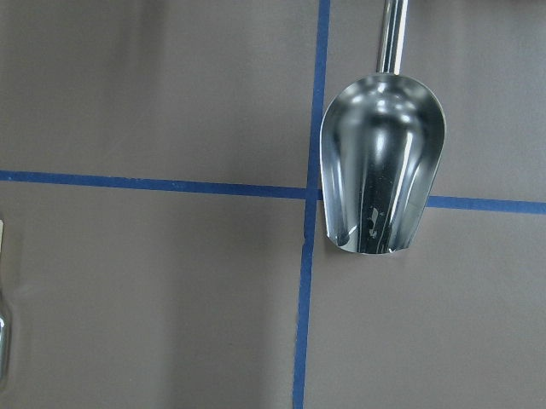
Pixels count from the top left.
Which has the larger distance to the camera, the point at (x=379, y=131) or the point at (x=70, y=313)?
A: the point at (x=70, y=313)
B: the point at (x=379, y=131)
A
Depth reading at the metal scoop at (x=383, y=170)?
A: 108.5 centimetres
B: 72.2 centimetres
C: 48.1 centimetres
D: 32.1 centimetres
D
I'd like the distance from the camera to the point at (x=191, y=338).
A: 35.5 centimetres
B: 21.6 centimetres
A
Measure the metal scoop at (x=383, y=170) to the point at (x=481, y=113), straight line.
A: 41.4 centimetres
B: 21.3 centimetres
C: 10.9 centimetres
C
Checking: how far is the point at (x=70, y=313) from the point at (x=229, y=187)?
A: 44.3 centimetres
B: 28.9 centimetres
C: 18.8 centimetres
C
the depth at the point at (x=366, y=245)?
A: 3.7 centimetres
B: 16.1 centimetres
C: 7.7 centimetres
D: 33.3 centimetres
D
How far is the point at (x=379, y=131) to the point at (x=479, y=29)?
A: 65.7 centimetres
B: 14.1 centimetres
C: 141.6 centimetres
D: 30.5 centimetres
B
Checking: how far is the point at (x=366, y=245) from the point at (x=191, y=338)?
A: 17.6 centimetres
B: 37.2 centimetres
A
